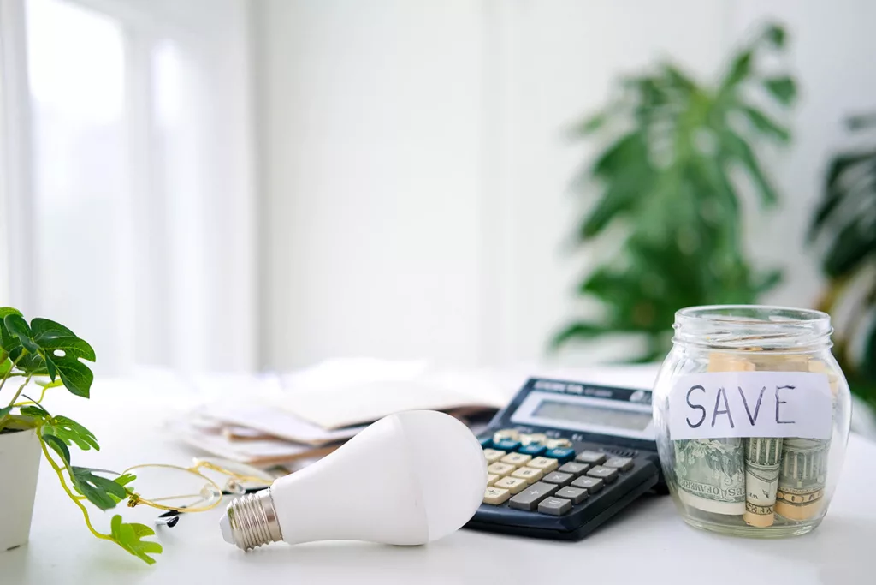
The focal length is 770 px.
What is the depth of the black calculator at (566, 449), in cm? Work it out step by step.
Edges: (487, 462), (660, 462)
Physical span ≈ 12.4 cm
Span in the image = 660 − 487 = 173 px
Depth = focal length × physical span ÷ span in the image = 770 × 12.4 ÷ 173 = 55.2 cm
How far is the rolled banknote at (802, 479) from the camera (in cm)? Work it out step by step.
Edges: (807, 439), (797, 521)
Physical span ≈ 5.0 cm
Span in the image = √((807 − 797)² + (521 − 439)²) = 83 px
Depth = focal length × physical span ÷ span in the image = 770 × 5.0 ÷ 83 = 46.4 cm
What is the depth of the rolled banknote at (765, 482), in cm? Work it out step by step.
Edges: (764, 437), (761, 528)
Physical span ≈ 5.4 cm
Span in the image = √((764 − 761)² + (528 − 437)²) = 91 px
Depth = focal length × physical span ÷ span in the image = 770 × 5.4 ÷ 91 = 45.7 cm
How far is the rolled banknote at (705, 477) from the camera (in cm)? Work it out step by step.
Edges: (708, 438), (708, 512)
Physical span ≈ 4.5 cm
Span in the image = 512 − 438 = 74 px
Depth = focal length × physical span ÷ span in the image = 770 × 4.5 ÷ 74 = 46.8 cm
